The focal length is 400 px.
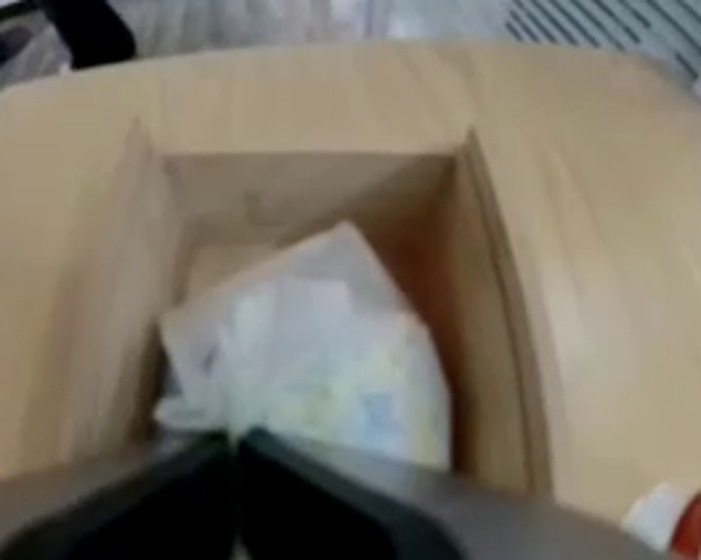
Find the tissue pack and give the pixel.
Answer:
(314,343)

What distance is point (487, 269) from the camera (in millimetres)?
124

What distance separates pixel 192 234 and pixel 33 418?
0.11m

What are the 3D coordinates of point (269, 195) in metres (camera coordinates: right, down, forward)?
(-0.033, -0.035, 0.162)

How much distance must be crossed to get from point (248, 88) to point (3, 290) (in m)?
0.19

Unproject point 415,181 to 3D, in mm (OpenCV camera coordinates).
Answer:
(26, -38, 158)

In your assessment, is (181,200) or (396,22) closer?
(181,200)

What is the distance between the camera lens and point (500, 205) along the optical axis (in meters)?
0.12

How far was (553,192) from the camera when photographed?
229 mm

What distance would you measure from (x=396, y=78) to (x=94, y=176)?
0.20 meters

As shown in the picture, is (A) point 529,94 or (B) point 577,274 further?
(A) point 529,94

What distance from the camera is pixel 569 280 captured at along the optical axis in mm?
205

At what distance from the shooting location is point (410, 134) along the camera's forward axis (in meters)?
0.23

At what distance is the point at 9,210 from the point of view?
17.4 centimetres

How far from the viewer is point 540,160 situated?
238 mm

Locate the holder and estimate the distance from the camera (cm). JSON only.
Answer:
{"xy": [35, 293], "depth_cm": 15.8}

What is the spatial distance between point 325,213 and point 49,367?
14.4cm

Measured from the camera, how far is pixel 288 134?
0.22m

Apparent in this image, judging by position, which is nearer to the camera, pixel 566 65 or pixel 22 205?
pixel 22 205
